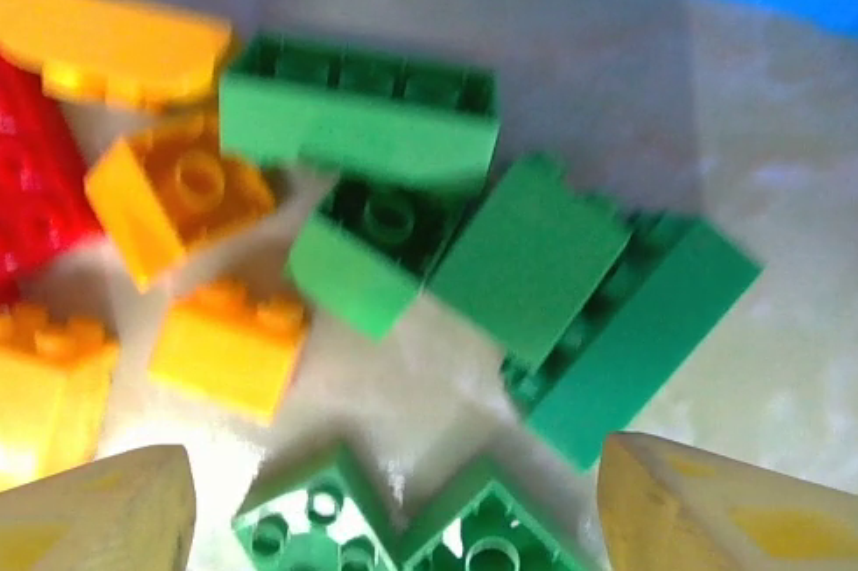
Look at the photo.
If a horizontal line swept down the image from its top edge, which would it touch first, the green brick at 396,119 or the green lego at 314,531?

the green brick

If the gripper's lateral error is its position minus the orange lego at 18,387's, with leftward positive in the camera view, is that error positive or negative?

negative

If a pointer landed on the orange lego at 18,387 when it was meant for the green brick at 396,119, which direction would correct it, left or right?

right

